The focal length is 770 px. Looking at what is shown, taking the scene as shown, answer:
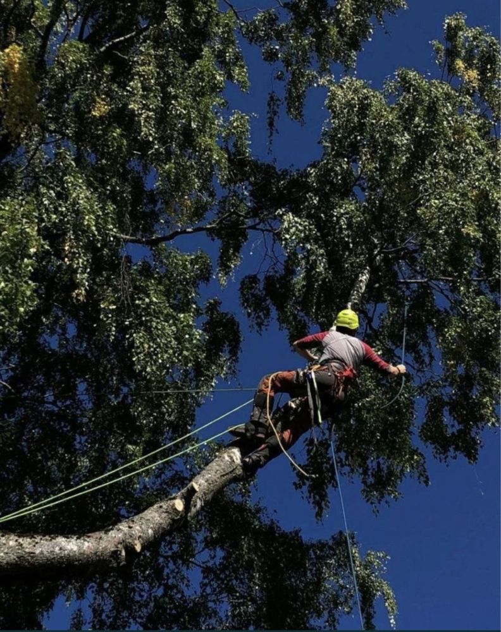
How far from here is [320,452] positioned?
758 cm

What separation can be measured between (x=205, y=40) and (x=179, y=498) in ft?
17.1

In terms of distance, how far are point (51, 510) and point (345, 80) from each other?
194 inches

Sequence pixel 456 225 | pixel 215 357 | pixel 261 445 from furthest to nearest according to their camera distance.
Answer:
pixel 215 357 → pixel 456 225 → pixel 261 445

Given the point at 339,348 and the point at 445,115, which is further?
the point at 445,115

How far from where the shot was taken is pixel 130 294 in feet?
21.5

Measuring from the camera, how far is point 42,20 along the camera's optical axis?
25.1ft

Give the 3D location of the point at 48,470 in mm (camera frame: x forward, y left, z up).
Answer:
(6898, 1816, -1389)

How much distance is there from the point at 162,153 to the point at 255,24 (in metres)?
2.78

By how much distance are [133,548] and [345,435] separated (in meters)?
4.09

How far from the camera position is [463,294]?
22.3ft

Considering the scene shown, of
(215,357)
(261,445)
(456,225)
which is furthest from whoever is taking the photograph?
(215,357)

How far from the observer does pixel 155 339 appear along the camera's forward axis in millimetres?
6277

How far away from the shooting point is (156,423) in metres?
6.55

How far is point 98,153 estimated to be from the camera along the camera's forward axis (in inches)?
248

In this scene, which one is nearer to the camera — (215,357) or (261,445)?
(261,445)

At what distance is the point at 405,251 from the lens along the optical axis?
7.29m

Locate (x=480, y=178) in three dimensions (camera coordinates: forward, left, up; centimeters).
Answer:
(692, -207, 124)

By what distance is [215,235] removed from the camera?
27.1ft

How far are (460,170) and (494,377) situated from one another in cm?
192

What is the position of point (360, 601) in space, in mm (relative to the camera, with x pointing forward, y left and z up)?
(7051, -1013, -2622)

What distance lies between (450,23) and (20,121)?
5438 mm
